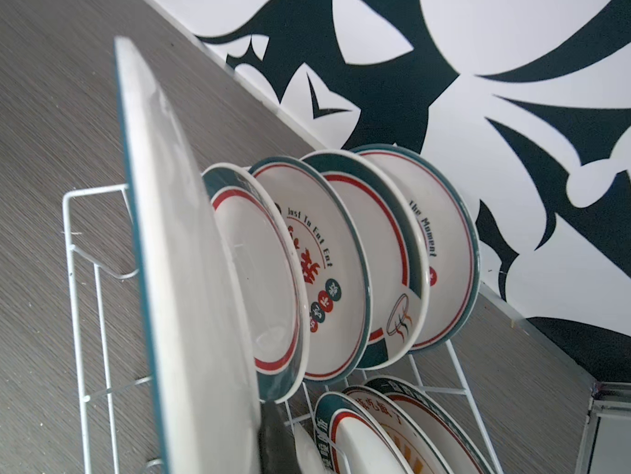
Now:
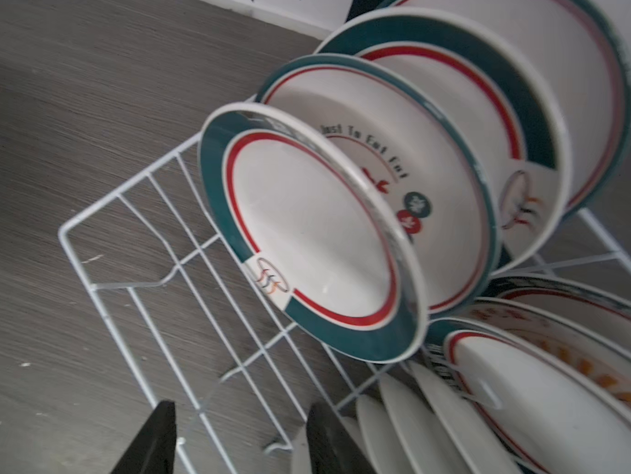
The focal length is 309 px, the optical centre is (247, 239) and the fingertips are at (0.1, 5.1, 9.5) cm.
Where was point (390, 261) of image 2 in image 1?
[298, 321]
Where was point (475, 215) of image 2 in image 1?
[361, 313]
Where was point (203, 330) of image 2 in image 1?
[138, 332]
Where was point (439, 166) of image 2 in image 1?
[349, 268]
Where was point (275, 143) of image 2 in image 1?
[249, 204]
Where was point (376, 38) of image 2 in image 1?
[340, 167]
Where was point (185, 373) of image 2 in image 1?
[110, 364]
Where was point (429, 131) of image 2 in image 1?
[348, 242]
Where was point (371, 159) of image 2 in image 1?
[313, 244]
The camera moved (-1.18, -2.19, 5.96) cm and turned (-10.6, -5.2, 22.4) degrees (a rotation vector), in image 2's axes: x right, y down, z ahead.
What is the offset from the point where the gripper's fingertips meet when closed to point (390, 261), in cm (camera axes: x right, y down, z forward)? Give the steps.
Same point in image 1: (298, 321)
Lens distortion: small
Corrected for the turn = (298, 321) rotated by (10.6, 5.2, -22.4) degrees = (342, 234)
Disparity in x = 342 − 390 = -48 px
Pixels from centre = 342 − 247 = 95 px
Depth = (focal length × move right − pixels from centre × move ahead) ÷ disparity = (309 × (-1.18) − 95 × 5.96) ÷ (-48) = (-364.62 − 566.2) ÷ (-48) = -930.82 ÷ (-48) = 19.4 cm
Right of the camera = (x − centre x) × depth ÷ focal length = (390 − 247) × 19.4 ÷ 309 = 9.0 cm
Down from the camera = (y − centre y) × depth ÷ focal length = (261 − 239) × 19.4 ÷ 309 = 1.4 cm
Offset = (right, down, depth) − fingertips = (9.0, 1.4, 19.4) − (0.1, 5.1, 9.5) = (8.9, -3.7, 9.9) cm
Between the fingers? no
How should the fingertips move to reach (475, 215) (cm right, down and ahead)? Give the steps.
Same point in image 1: (361, 313)
Lens distortion: small
Corrected for the turn = (361, 313) rotated by (10.6, 5.2, -22.4) degrees = (401, 202)
Disparity in x = 401 − 475 = -74 px
Pixels from centre = 401 − 247 = 154 px
Depth = (focal length × move right − pixels from centre × move ahead) ÷ disparity = (309 × (-1.18) − 154 × 5.96) ÷ (-74) = (-364.62 − 917.84) ÷ (-74) = -1282.46 ÷ (-74) = 17.3 cm
Right of the camera = (x − centre x) × depth ÷ focal length = (475 − 247) × 17.3 ÷ 309 = 12.8 cm
Down from the camera = (y − centre y) × depth ÷ focal length = (215 − 239) × 17.3 ÷ 309 = -1.3 cm
Offset = (right, down, depth) − fingertips = (12.8, -1.3, 17.3) − (0.1, 5.1, 9.5) = (12.7, -6.4, 7.8) cm
Between the fingers? no
